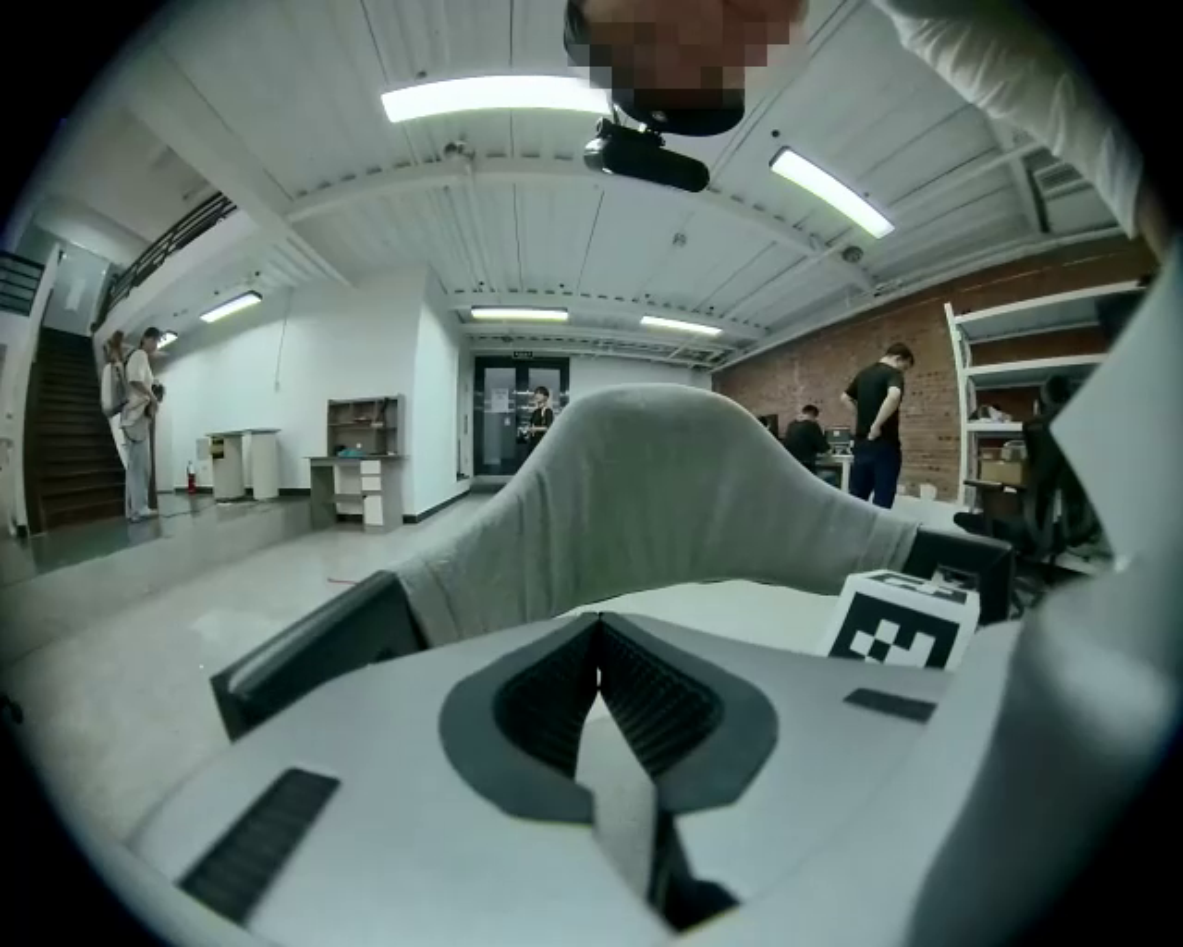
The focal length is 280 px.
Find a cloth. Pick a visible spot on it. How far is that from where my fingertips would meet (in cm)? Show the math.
Where the fingertips would meet: at (613, 605), depth: about 11.0 cm
Cloth: at (651, 485), depth: about 33.5 cm
Forward = object depth - fingertip depth = 33.5 - 11.0 = 22.5 cm
Right of the fingertips: about 6.1 cm
Down from the fingertips: about -4.3 cm
Total distance = sqrt(forward^2 + right^2 + down^2) = sqrt(22.5^2 + 6.1^2 + (-4.3)^2) = 23.7 cm
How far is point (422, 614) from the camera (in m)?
0.143
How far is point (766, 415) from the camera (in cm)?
402.1
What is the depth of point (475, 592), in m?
0.195
